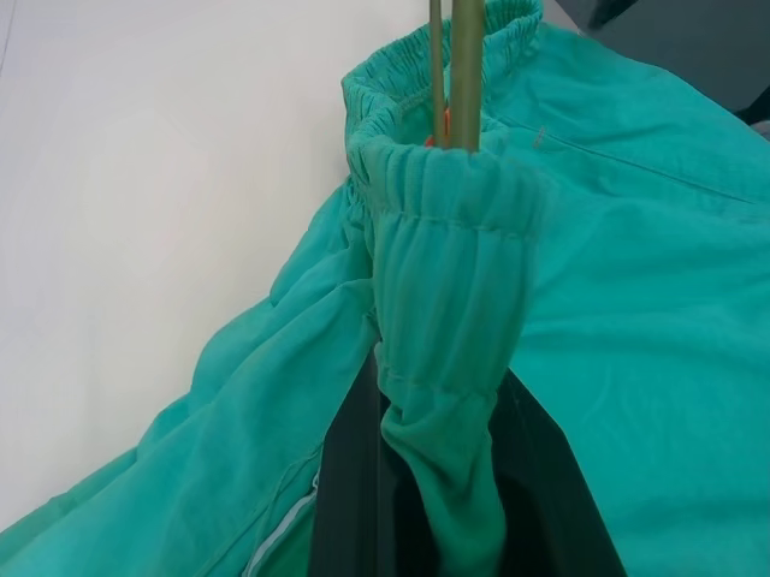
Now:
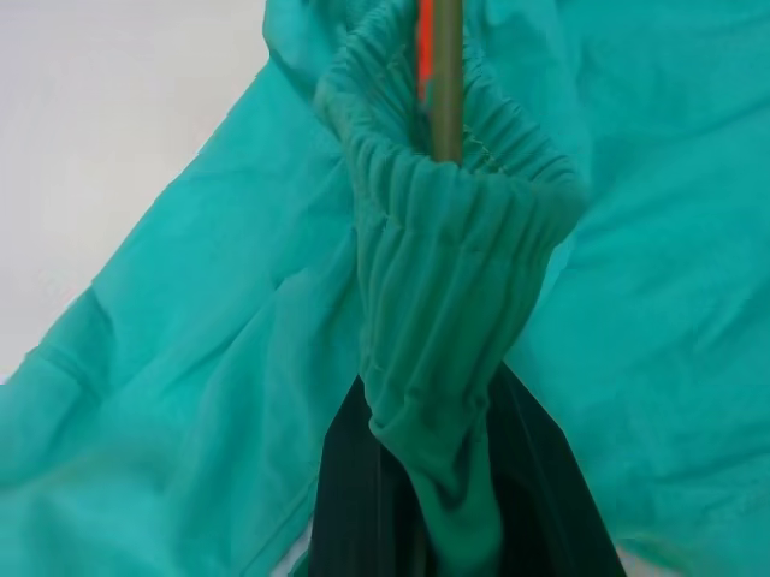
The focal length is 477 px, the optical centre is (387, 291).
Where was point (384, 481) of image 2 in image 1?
on the gripper
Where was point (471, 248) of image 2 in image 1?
moved
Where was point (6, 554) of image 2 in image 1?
out of view
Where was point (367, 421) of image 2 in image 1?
on the gripper
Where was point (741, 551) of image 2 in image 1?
out of view
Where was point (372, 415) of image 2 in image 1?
on the gripper
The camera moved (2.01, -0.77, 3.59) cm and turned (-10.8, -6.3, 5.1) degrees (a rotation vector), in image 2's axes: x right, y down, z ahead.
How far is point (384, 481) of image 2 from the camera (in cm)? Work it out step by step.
Same point in image 1: it moves with the camera, so can't triangulate
Estimated depth ≈ 5.7 cm
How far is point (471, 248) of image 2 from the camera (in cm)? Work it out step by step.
Same point in image 1: it moved, so can't triangulate
Estimated depth ≈ 5.5 cm
